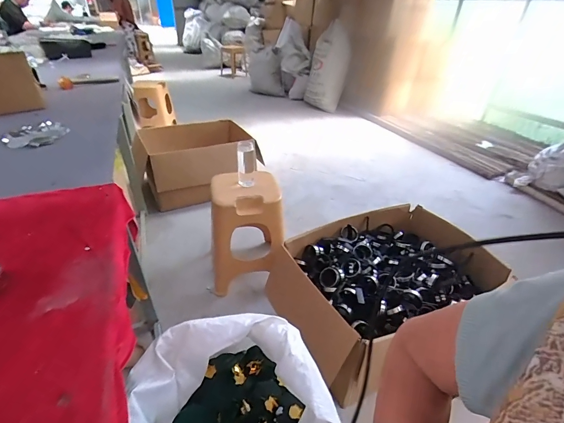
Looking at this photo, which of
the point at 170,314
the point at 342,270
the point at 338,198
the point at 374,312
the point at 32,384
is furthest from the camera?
the point at 338,198

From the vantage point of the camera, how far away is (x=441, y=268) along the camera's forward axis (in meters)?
1.192

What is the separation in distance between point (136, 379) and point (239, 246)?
1279 mm

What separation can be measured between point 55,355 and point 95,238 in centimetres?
25.8

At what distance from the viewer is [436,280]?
1.121 meters

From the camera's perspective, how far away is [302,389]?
1.811 feet

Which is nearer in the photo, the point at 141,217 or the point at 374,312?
the point at 374,312

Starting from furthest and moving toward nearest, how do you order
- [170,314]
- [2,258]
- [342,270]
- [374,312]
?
[170,314] → [342,270] → [374,312] → [2,258]

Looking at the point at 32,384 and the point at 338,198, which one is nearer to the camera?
the point at 32,384

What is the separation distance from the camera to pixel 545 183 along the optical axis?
225.2 cm

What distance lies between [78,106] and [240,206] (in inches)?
45.41

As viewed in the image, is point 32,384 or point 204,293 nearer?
point 32,384

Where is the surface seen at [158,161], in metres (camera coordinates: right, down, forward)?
(-0.704, -0.286, 1.834)

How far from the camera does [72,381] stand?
0.411 metres

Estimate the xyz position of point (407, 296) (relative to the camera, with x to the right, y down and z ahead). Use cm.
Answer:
(40.8, 27.6, 104.9)

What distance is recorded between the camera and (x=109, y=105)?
1778 millimetres

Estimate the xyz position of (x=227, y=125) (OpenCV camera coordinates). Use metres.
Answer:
(-0.392, -0.621, 2.320)

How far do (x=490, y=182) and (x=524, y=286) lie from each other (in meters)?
2.678

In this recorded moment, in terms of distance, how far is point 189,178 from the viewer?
191.5 cm

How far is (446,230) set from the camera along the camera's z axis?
140.4cm

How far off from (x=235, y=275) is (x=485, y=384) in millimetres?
1324

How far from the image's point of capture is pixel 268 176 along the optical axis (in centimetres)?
146.4

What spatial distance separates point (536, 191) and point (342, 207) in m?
1.331
